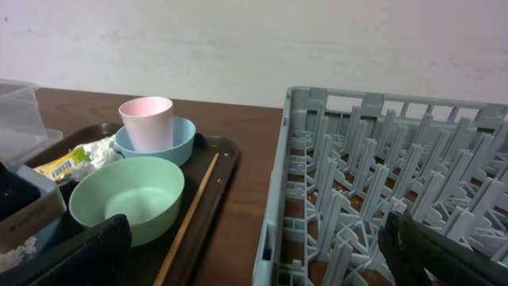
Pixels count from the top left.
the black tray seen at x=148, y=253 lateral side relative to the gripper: left
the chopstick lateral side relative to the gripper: left
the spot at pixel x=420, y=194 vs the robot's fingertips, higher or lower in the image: higher
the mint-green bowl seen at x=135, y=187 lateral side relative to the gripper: left
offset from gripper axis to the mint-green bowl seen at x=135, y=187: left 0.155 m, down 0.125 m
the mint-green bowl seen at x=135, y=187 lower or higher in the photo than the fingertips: higher
